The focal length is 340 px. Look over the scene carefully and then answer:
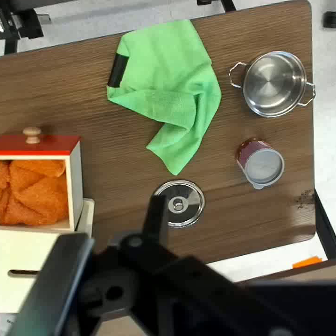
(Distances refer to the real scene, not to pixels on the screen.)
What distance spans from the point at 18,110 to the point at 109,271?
0.48 metres

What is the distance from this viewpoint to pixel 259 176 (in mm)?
556

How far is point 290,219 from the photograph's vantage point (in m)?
0.64

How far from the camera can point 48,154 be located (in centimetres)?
46.8

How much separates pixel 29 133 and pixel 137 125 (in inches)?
6.02

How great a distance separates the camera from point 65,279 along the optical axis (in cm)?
9.7

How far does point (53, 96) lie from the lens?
20.72 inches

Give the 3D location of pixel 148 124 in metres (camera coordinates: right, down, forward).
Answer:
(-0.029, -0.070, 0.552)

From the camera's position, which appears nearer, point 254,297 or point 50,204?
point 254,297

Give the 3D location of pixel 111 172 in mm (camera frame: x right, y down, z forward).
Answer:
(-92, 7, 584)

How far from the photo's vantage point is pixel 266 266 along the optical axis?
151.5cm

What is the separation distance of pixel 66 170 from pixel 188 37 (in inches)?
10.14

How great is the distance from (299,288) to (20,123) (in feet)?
1.73

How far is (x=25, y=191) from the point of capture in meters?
0.50

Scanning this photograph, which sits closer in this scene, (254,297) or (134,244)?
(254,297)

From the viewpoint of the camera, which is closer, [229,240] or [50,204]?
[50,204]

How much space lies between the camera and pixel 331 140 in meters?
1.29
